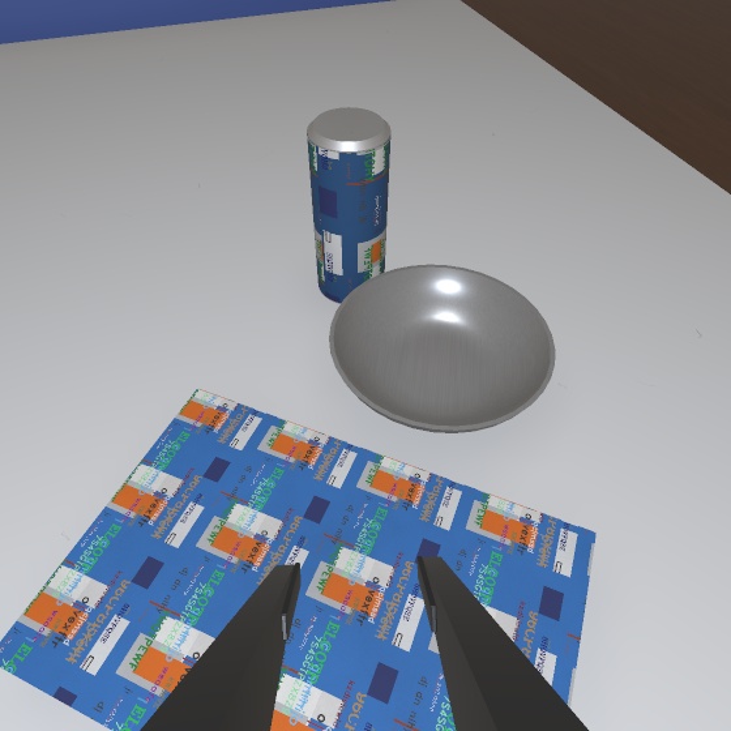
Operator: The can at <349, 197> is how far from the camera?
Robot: 35 centimetres.
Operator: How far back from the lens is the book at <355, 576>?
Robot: 27 centimetres.
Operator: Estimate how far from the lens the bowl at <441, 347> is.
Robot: 40 centimetres.
